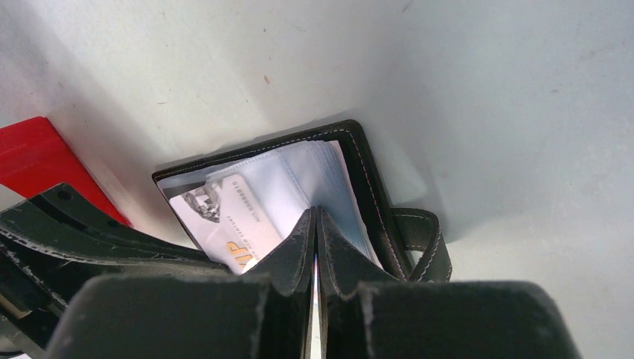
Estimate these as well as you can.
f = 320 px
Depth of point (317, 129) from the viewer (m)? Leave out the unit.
0.13
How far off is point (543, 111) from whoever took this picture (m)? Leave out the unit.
0.09
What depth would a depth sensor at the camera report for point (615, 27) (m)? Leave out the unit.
0.08
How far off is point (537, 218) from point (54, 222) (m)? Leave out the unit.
0.23
